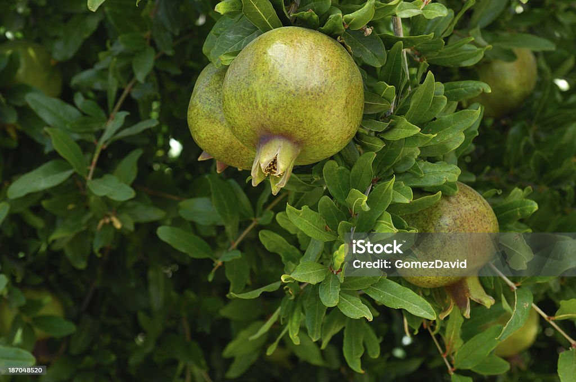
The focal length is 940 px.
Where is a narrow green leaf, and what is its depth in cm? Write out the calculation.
Position in the image: (400, 299)
Opposite edges: (370, 286), (435, 313)
Span in the image = sqrt((435 - 370)^2 + (313 - 286)^2) = 70 px
True span: about 4.0 cm
Distance = focal length * true span / span in the image = 940 * 4.0 / 70 = 53.7 cm
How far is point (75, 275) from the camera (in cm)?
93.1
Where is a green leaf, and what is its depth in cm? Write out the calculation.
Position in the image: (40, 179)
Opposite edges: (6, 194), (70, 166)
Span in the image = sqrt((70 - 6)^2 + (194 - 166)^2) = 70 px
True span: about 5.5 cm
Distance = focal length * true span / span in the image = 940 * 5.5 / 70 = 73.9 cm
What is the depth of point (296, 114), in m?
0.494
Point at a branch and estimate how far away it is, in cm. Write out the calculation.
Position in the image: (440, 350)
Opposite edges: (427, 324), (452, 374)
Span in the image = sqrt((452 - 427)^2 + (374 - 324)^2) = 56 px
True span: about 3.8 cm
Distance = focal length * true span / span in the image = 940 * 3.8 / 56 = 63.8 cm
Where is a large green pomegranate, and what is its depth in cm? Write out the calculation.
Position in the image: (292, 100)
Opposite edges: (272, 191), (314, 31)
Span in the image = sqrt((314 - 272)^2 + (191 - 31)^2) = 165 px
True span: about 8.8 cm
Distance = focal length * true span / span in the image = 940 * 8.8 / 165 = 50.1 cm
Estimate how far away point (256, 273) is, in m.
0.795
